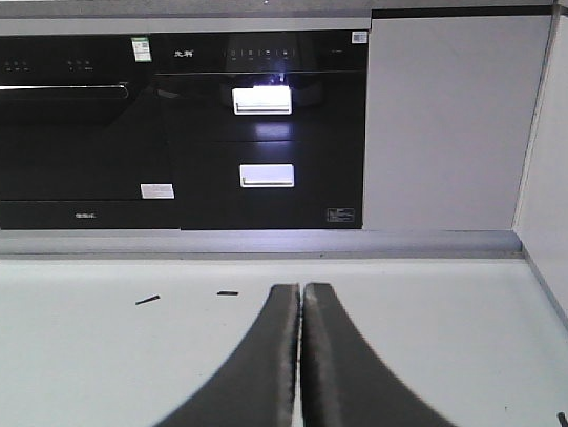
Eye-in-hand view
### Which one is closer to the lens, the surface at (192, 110) or the surface at (438, 377), in this image?
surface at (438, 377)

### Estimate the camera's range to the surface at (206, 318). [metres] Just the number.
1.50

### How far is the surface at (287, 5) from me, looking through this camera in metres? Just the number.
1.32

### How far away from the viewer does the surface at (559, 322) sit in metres? Just the number.
1.39

### Where along the depth axis is the surface at (367, 8), counting from the camera in metres? Just the number.
1.30

### Roughly how far is the surface at (35, 210) from the surface at (367, 8) in the actual scene in metres? Just the number.
1.20

